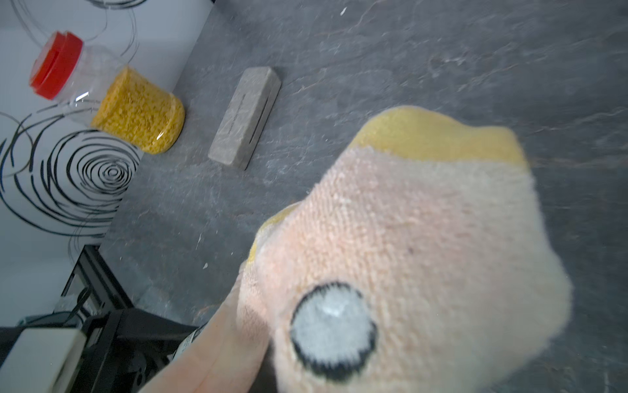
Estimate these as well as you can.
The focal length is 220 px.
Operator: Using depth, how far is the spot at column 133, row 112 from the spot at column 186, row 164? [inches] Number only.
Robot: 4.9
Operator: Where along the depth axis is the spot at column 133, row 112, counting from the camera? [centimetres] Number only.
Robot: 41.3
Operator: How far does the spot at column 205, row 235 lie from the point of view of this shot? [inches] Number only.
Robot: 14.3
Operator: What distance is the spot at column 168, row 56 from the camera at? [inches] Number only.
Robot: 23.4
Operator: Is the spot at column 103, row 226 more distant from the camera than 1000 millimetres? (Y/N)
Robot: N.
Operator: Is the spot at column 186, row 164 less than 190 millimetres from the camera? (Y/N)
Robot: N.
